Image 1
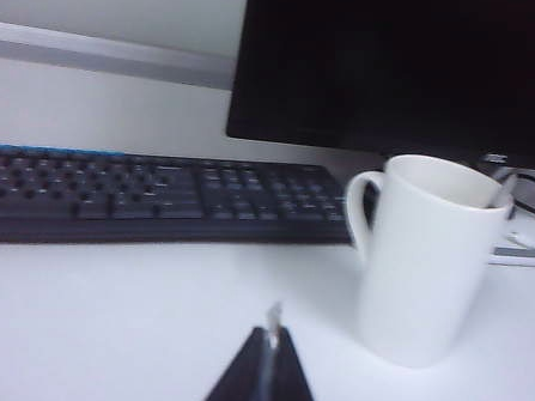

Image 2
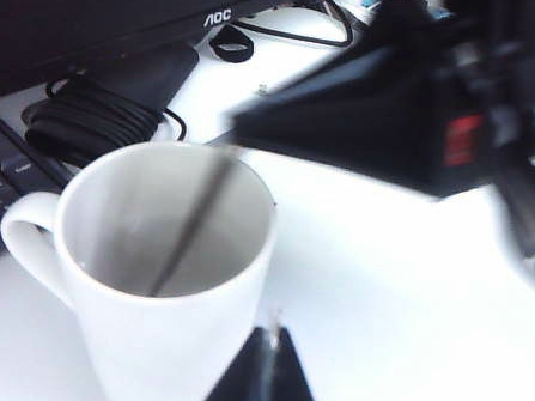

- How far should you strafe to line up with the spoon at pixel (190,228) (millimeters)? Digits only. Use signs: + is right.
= -56
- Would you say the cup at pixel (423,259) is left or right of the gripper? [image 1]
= right
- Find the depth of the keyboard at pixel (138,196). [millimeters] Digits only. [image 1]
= 435
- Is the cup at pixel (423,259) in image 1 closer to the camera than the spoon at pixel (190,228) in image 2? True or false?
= false
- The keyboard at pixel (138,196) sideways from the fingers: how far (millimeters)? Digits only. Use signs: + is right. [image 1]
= -143
